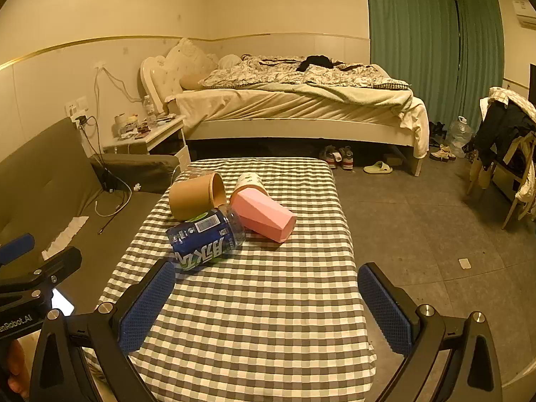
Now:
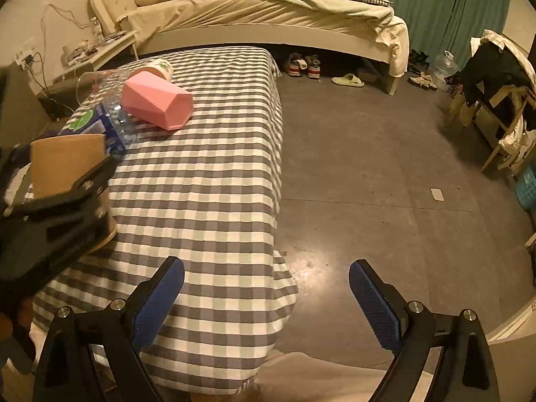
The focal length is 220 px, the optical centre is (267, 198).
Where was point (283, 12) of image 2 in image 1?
[319, 107]
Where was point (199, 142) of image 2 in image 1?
[304, 255]
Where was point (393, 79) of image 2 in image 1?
[418, 160]
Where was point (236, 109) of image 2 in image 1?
[324, 227]
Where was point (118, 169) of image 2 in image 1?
[235, 272]
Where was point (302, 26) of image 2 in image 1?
[336, 120]
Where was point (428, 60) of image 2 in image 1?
[445, 129]
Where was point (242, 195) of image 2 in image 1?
[345, 293]
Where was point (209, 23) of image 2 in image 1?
[253, 116]
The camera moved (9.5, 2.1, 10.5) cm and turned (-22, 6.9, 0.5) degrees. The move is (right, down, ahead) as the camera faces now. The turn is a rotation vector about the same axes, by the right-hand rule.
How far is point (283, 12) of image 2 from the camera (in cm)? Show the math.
Same point in image 1: (319, 107)
Lens distortion: too large to triangulate
Depth by eye ~ 92.9 cm
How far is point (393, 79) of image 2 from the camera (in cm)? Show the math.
Same point in image 1: (418, 160)
Lens distortion: too large to triangulate
Depth by eye ~ 119.8 cm
